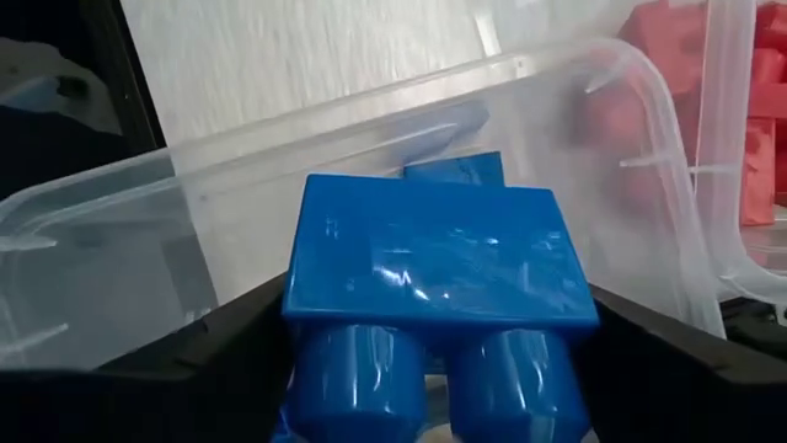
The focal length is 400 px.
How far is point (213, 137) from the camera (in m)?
0.282
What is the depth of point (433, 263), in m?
0.083
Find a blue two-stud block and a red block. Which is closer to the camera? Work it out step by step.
Blue two-stud block: pixel (435, 270), depth ~ 8.3 cm
Red block: pixel (758, 190), depth ~ 23.5 cm
Depths: 8.3 < 23.5
Closer to the camera: blue two-stud block
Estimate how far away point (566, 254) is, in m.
0.088
